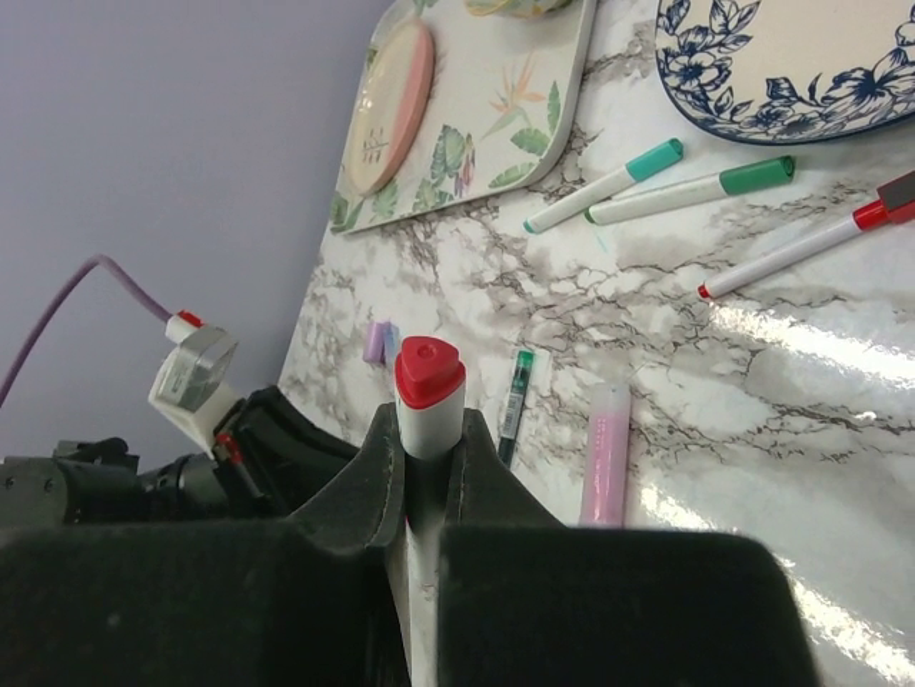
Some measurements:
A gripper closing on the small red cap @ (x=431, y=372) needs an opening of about 1.3 centimeters.
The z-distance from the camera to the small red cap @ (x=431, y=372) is 9.8 centimeters.
